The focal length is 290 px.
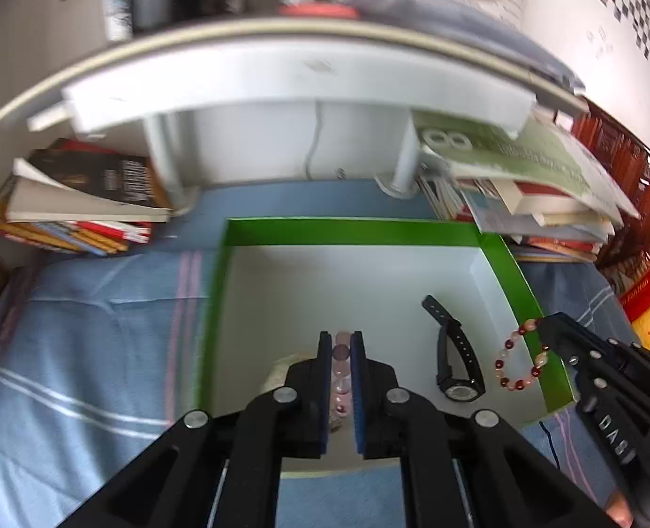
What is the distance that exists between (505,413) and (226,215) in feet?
1.32

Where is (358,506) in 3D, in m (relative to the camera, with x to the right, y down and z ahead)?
(0.022, 0.183, 0.160)

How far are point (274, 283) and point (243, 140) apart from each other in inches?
9.69

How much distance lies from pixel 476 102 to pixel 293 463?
0.844 ft

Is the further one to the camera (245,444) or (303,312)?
(303,312)

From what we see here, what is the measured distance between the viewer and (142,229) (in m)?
0.30

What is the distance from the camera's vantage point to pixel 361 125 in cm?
41.0

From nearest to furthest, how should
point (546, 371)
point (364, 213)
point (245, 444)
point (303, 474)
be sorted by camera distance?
1. point (245, 444)
2. point (303, 474)
3. point (546, 371)
4. point (364, 213)

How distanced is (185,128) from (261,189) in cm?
15.5

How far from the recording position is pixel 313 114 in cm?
38.7

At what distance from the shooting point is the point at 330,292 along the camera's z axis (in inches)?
11.38

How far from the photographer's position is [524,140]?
0.23 metres

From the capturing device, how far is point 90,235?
270 millimetres

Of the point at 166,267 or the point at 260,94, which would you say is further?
the point at 166,267

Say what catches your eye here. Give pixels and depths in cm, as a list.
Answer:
- white shelf (292, 77): 10.1 cm
- green box (358, 232): 27.0 cm
- black watch (456, 363): 23.8 cm
- blue striped cloth (95, 344): 22.4 cm

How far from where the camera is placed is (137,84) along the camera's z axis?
8.6 centimetres

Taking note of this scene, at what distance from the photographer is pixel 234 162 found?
42.4 centimetres

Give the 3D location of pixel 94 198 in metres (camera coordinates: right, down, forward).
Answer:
(-0.271, -0.077, 0.251)
